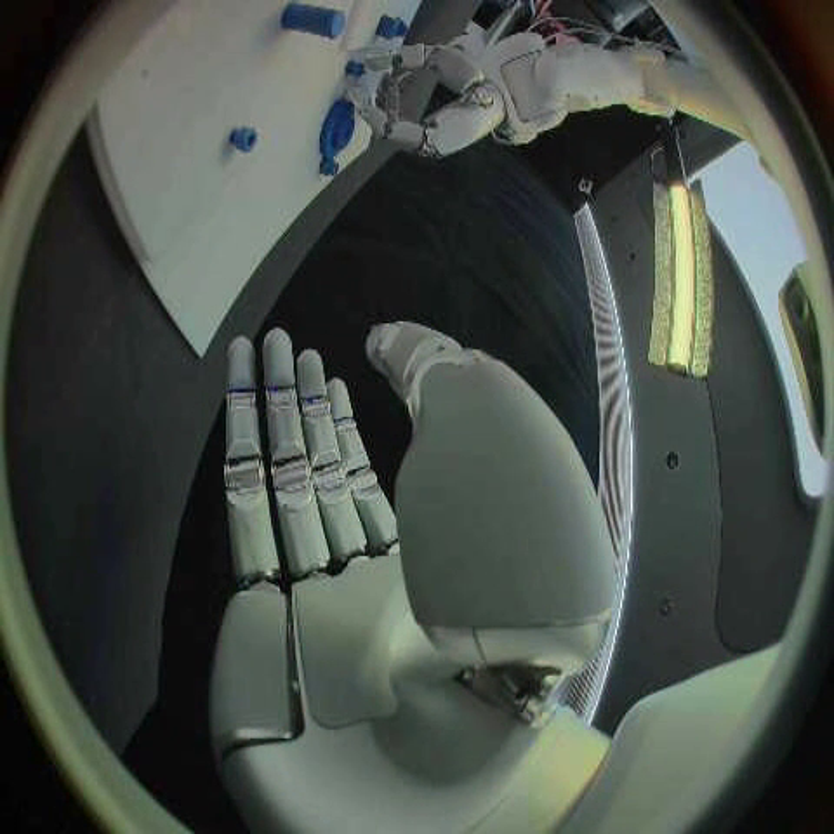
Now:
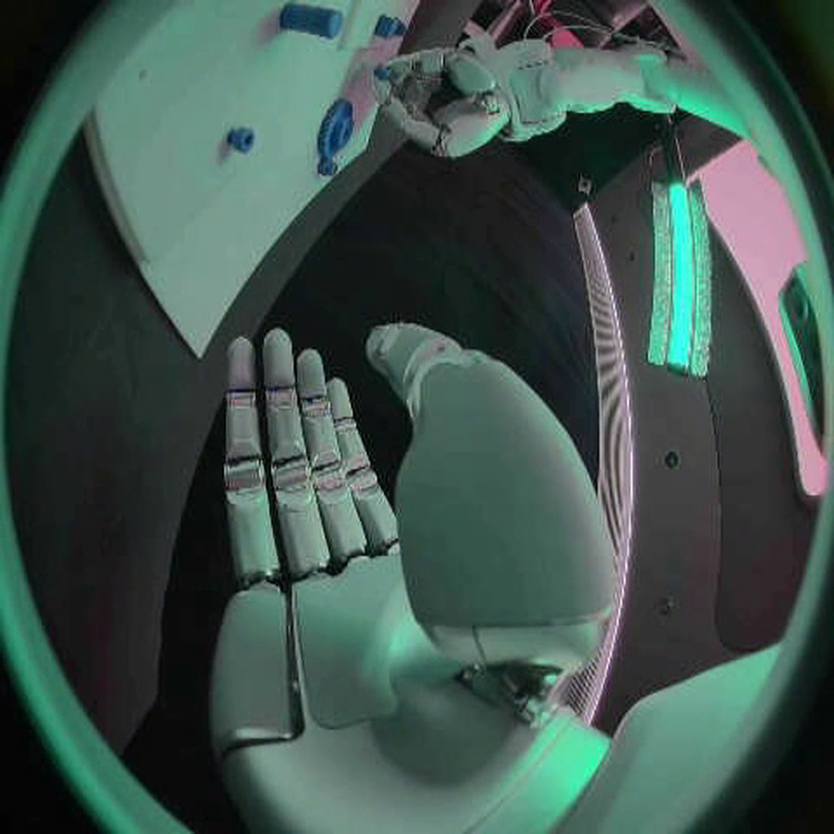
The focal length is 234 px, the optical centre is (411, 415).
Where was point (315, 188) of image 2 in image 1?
[316, 188]
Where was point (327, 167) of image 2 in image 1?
[328, 167]
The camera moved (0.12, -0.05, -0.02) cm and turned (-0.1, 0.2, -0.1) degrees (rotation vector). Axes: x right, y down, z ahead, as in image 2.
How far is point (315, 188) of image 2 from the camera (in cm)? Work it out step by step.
Match in image 1: (316, 188)
Lens distortion: too large to triangulate
Estimated depth ≈ 23.9 cm
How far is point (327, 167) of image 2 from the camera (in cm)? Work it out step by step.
Match in image 1: (328, 167)
Lens distortion: too large to triangulate
Estimated depth ≈ 21.6 cm
